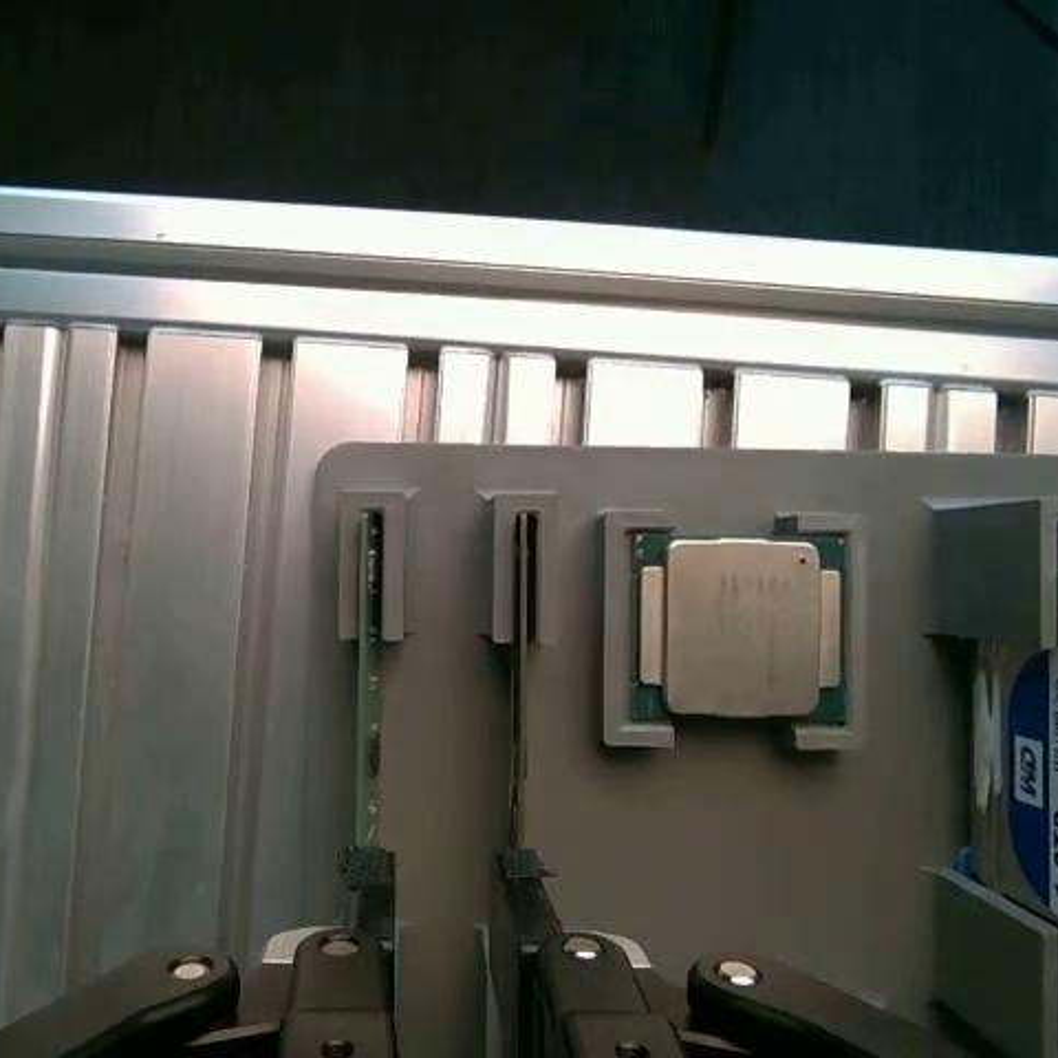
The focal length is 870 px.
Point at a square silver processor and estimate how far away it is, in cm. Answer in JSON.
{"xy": [743, 596], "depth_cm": 21.0}
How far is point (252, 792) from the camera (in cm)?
23.2
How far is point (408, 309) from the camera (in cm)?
23.7
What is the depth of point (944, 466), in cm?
22.7
